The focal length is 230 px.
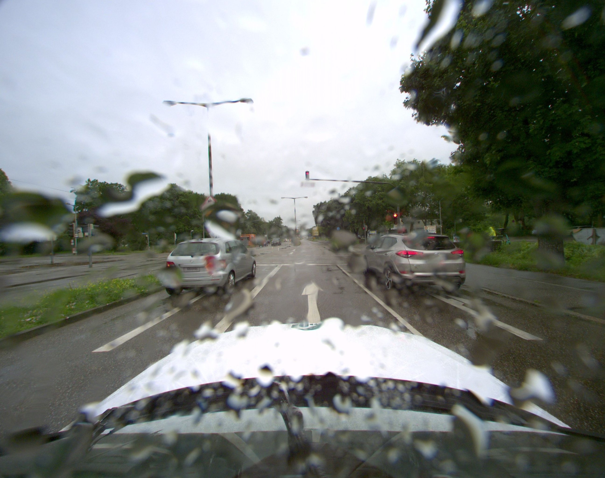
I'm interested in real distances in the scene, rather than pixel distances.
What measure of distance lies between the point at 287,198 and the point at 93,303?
4346cm

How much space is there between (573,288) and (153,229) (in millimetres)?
68676

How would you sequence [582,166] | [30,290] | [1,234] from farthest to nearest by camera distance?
[1,234]
[582,166]
[30,290]

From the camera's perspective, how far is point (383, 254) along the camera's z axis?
6.42 meters

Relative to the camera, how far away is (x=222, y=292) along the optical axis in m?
6.06

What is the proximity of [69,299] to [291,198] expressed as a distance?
143 ft

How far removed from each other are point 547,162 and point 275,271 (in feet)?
34.0

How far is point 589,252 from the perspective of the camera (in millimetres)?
12283

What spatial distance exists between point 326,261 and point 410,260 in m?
8.94

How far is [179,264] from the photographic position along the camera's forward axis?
6.02 meters

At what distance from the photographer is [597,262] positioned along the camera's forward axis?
10.7 metres

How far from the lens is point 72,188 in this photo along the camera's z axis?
200 ft

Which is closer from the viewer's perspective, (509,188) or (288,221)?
(509,188)

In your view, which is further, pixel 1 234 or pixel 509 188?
pixel 1 234

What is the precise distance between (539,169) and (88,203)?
85.3 meters

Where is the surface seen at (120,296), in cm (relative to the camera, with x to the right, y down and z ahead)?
(-477, 148, 581)

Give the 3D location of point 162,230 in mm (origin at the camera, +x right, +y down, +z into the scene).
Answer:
(-36010, -1899, 56654)

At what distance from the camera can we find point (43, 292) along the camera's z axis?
5208 millimetres

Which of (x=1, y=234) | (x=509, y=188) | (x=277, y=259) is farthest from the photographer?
(x=1, y=234)

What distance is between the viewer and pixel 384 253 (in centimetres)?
617

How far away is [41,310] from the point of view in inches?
184

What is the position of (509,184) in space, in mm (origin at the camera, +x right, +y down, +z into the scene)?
(7753, -1983, 8651)

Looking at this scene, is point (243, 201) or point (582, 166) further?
point (243, 201)
